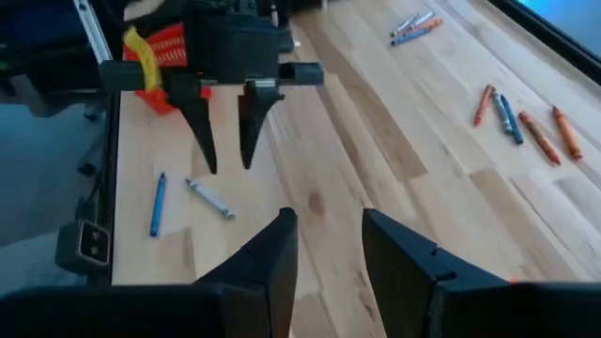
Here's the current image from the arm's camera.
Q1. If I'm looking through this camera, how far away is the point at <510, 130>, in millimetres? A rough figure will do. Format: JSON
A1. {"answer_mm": 417}

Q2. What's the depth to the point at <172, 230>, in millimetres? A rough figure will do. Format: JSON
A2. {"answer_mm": 373}

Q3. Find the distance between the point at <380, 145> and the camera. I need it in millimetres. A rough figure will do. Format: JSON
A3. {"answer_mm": 425}

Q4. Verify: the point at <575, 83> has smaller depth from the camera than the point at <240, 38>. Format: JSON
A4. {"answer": false}

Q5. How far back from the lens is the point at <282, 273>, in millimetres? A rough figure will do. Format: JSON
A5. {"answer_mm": 68}

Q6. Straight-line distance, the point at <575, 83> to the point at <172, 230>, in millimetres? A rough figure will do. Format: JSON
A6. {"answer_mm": 624}

